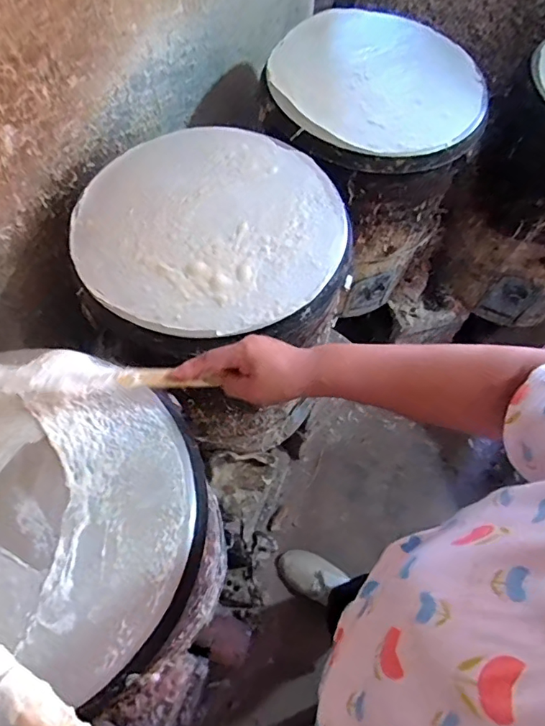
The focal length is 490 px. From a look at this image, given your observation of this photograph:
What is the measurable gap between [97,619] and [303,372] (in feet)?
0.99

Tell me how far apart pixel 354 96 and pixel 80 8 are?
423 millimetres

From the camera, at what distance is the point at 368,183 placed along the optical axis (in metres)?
0.81

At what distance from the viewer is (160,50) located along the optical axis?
0.82 meters

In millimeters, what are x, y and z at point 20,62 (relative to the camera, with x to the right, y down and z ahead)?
(-307, -366, 598)

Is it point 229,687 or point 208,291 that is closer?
point 208,291

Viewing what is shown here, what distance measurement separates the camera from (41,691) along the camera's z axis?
12.48 inches

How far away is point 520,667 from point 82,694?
1.190 feet

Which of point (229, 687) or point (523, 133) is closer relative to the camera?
point (523, 133)

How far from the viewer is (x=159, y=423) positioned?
0.55 metres

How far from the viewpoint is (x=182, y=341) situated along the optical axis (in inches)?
23.94

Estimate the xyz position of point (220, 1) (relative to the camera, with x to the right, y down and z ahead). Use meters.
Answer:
(-0.096, -0.668, 0.906)

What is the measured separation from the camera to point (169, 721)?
0.84 meters

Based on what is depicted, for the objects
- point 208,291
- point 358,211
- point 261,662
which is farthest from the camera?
point 261,662

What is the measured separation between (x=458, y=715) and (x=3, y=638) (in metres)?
0.38

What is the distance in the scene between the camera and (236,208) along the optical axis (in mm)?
690

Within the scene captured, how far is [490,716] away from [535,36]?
130.8cm

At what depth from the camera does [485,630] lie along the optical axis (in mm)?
292

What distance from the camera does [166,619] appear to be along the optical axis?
18.97 inches

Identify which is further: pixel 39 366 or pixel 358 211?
pixel 358 211

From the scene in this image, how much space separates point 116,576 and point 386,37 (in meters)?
0.96

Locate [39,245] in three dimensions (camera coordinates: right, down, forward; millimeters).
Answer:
(-360, -182, 760)

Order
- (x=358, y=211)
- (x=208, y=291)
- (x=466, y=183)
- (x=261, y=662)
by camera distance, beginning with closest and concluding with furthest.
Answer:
(x=208, y=291) → (x=358, y=211) → (x=466, y=183) → (x=261, y=662)
